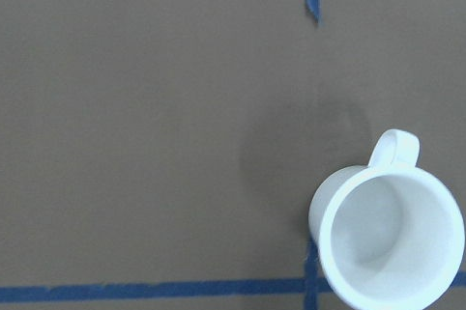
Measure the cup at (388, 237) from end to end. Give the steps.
Real span ≈ 9.5 cm
Opposite edges: (347, 167), (429, 305)
Span in the image = √((429 - 347)² + (305 - 167)²) = 161 px
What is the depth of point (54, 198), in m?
0.306
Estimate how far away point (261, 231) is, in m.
0.307
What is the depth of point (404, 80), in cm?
31.4
